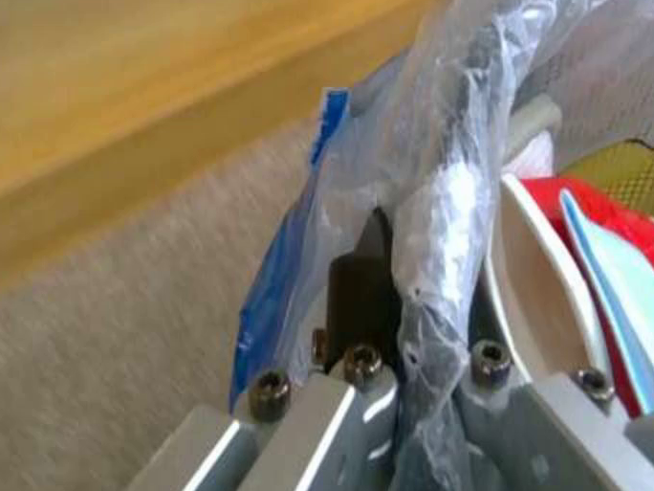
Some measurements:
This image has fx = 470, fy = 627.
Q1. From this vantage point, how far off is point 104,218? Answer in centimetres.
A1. I'd say 41.8 centimetres.

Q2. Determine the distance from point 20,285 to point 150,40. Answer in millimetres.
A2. They're about 190 millimetres apart.

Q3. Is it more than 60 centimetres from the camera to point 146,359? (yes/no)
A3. No.

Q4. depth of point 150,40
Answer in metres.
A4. Its depth is about 0.424 metres.

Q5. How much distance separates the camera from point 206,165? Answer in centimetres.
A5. Close to 47.5 centimetres.

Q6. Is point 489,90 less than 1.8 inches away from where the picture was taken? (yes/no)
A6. No.

